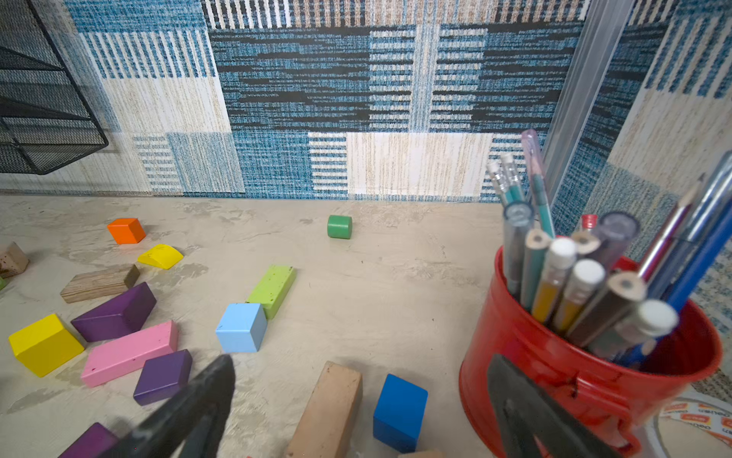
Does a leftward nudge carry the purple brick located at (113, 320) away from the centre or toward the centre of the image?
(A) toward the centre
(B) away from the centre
(B)
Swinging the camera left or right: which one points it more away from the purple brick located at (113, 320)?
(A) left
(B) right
(B)
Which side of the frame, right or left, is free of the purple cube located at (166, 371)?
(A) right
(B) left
(A)
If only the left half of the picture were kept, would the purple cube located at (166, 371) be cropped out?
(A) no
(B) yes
(A)
